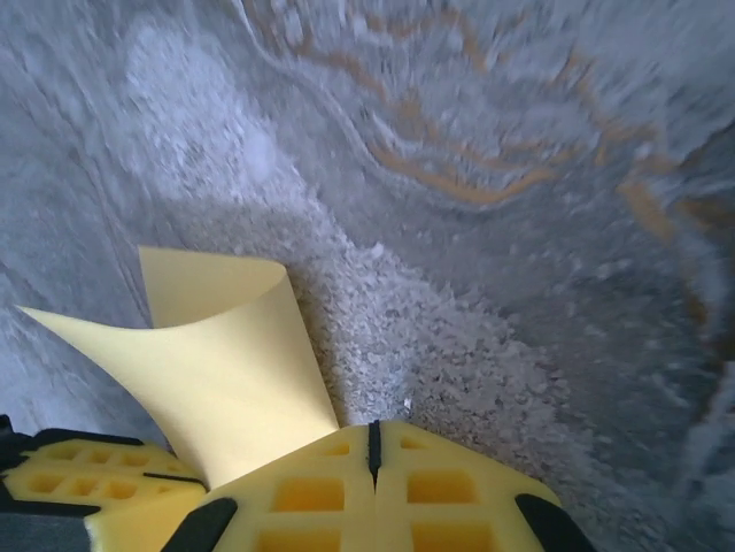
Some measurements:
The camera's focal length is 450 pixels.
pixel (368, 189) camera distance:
8.8 centimetres.
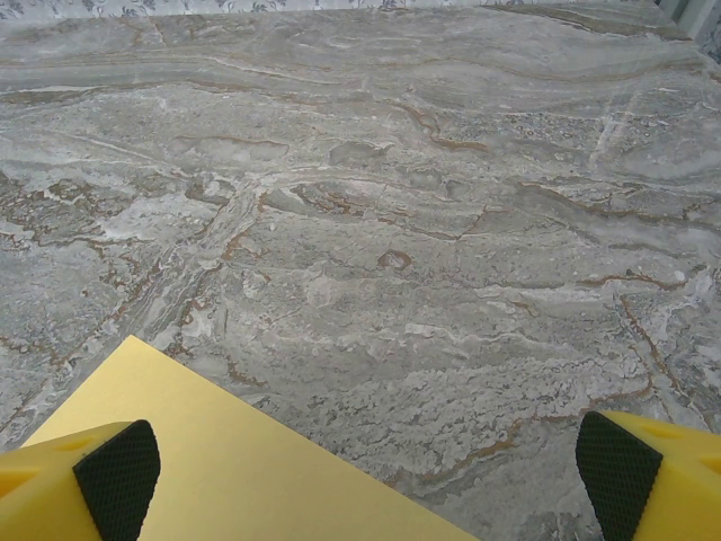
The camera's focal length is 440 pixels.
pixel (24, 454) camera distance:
7.5 centimetres.
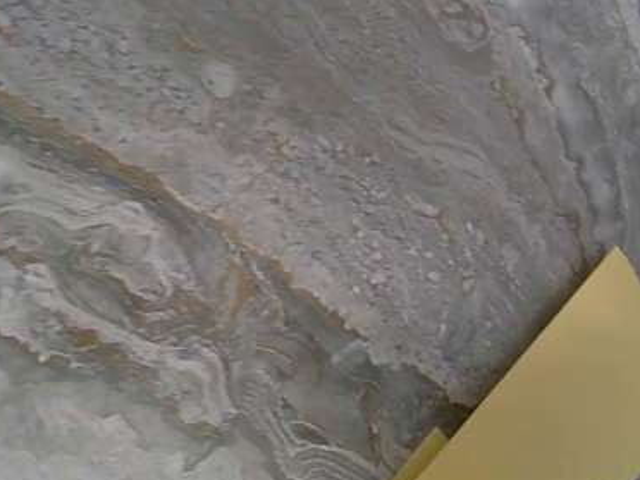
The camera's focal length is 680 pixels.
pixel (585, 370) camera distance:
27.2 centimetres.
